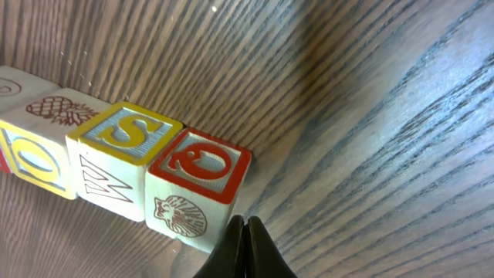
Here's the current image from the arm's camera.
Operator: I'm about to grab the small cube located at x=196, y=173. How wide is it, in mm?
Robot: It's about 30 mm across.
